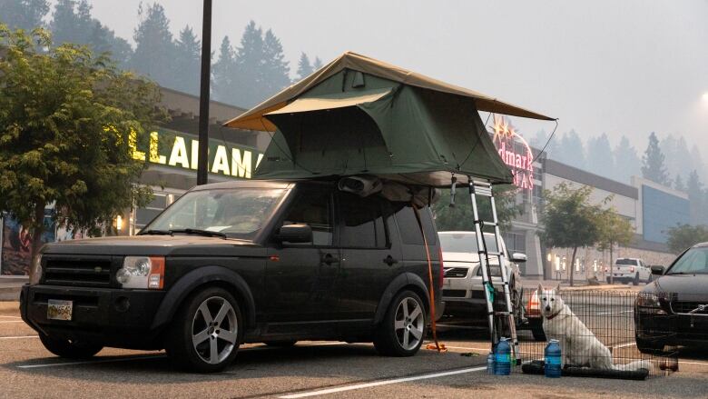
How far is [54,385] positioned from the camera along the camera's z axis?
286 inches

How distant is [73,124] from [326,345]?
1096 centimetres

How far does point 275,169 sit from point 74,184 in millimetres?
11184

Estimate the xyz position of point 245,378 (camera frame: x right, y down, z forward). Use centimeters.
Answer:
(-93, 153, 813)

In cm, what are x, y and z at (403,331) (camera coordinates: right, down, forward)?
(56, 149, 1075)

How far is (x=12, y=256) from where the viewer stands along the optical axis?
37656 mm

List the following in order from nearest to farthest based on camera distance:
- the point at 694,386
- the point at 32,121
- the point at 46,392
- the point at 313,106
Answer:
the point at 46,392 < the point at 694,386 < the point at 313,106 < the point at 32,121

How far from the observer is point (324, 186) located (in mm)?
10180

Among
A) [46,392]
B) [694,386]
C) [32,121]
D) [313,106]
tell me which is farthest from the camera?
[32,121]

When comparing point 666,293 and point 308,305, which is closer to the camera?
point 308,305

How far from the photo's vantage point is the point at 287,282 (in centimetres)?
920

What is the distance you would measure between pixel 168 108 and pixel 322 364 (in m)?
30.7

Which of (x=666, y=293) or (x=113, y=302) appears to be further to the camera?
(x=666, y=293)

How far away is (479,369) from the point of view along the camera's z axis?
9.68m

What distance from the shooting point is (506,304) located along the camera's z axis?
33.0ft

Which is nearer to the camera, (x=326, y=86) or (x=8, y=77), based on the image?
(x=326, y=86)

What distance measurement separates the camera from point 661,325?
11.2 metres

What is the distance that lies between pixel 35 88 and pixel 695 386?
53.4 feet

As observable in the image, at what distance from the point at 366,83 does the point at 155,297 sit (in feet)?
12.9

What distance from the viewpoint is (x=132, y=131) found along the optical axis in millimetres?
22156

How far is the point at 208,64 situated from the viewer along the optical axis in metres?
17.6

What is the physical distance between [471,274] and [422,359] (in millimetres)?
3851

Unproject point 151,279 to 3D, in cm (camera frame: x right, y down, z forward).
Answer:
(-173, 68, 809)
